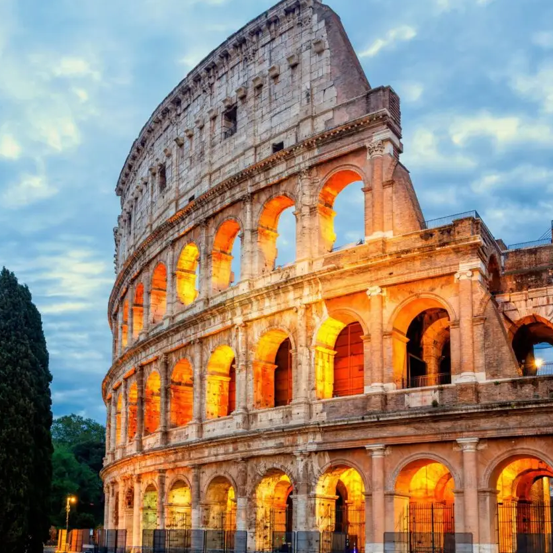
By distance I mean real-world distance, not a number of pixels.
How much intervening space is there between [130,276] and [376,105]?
17439mm

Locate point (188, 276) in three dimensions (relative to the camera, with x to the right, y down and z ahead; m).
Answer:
(-3.57, -0.01, 34.33)

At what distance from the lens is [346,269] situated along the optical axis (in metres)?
25.2

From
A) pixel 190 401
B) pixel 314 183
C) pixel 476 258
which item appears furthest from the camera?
pixel 190 401

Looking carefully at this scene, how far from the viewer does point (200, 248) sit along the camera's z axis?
32.3 m

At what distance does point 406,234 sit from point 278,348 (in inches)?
276

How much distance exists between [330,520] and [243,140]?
1421 cm

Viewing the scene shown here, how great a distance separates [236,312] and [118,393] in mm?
13543

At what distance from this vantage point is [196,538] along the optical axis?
28.0 meters

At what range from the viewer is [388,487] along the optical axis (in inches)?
912

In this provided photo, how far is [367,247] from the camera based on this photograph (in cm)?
2535

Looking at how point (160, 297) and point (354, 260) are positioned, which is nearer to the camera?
point (354, 260)

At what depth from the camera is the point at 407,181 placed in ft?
84.9

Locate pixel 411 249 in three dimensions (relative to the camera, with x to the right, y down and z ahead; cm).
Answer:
(387, -79, 2390)

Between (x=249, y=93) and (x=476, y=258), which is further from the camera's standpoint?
(x=249, y=93)

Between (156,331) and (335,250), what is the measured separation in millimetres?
10324

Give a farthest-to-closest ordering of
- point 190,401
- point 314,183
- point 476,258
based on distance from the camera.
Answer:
1. point 190,401
2. point 314,183
3. point 476,258

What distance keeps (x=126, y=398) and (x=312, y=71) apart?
56.6ft

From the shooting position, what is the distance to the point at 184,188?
34.8 meters

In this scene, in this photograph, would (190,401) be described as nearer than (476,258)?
No

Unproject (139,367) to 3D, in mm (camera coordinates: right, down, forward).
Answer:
(-5731, 3819, 35283)

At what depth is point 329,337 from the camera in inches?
1039

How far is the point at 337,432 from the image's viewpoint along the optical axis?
2453cm
